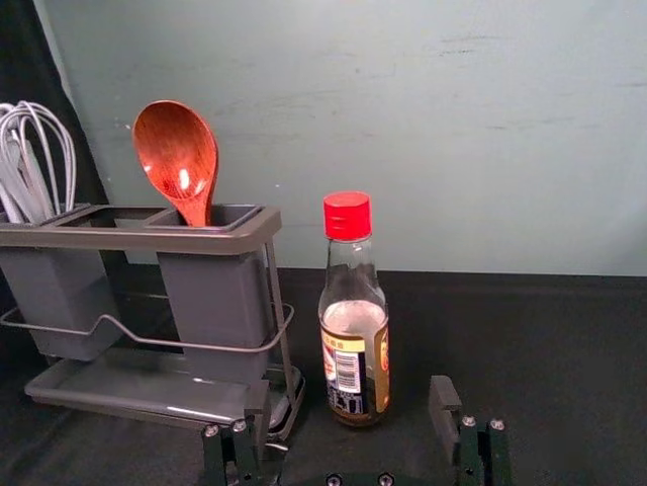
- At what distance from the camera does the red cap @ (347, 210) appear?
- 9.1 inches.
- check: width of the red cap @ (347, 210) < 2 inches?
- Yep.
